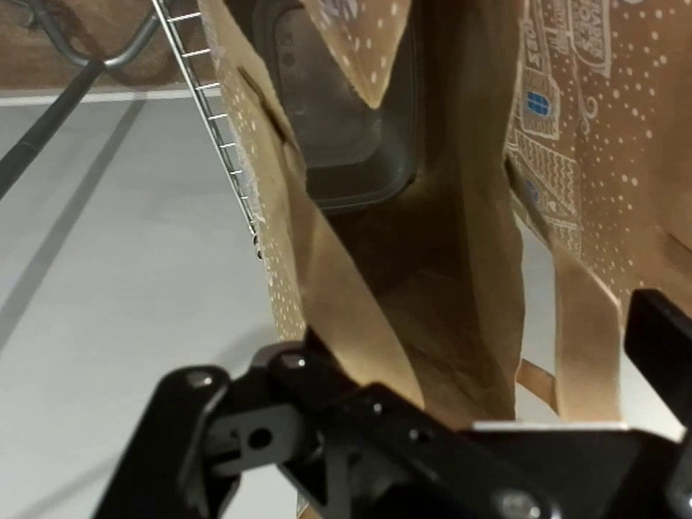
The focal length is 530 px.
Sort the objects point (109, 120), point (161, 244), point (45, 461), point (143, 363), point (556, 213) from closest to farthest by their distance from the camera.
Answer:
1. point (556, 213)
2. point (45, 461)
3. point (143, 363)
4. point (161, 244)
5. point (109, 120)

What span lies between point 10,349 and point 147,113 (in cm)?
79.5

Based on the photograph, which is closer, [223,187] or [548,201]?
[548,201]

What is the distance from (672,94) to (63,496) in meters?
0.576

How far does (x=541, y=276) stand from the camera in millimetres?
719

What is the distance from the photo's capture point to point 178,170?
41.46 inches

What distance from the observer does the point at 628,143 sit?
31.2cm

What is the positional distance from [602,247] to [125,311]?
23.20 inches

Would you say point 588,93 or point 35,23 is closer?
point 588,93

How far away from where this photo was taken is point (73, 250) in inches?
33.18

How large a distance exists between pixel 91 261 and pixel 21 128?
0.635m

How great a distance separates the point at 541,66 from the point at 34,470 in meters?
0.577

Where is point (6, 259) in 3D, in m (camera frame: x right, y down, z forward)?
(-0.501, 0.001, 0.829)

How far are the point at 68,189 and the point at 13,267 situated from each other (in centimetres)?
23.5

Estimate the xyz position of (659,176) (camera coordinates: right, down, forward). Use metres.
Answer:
(0.181, -0.048, 0.291)

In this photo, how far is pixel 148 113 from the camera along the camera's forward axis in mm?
1314

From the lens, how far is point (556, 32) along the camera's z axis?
34.4 centimetres

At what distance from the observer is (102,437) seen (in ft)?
1.825

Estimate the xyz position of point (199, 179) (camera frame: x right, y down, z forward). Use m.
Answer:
(-0.272, -0.149, 1.015)

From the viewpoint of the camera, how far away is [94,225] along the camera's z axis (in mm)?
900

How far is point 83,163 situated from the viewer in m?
1.093

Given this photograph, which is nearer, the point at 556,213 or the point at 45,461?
the point at 556,213

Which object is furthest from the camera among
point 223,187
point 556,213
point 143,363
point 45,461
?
point 223,187
